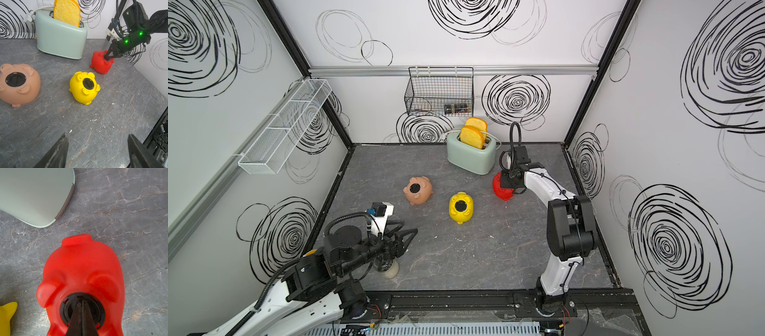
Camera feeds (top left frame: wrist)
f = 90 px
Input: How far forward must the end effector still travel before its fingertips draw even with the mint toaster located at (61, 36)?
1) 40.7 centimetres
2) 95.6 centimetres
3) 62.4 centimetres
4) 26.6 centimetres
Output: 1)
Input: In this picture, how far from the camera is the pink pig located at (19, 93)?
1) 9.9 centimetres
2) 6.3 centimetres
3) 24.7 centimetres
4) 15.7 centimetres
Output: 3)
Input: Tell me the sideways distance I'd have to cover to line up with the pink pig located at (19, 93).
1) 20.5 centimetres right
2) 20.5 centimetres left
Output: 2)
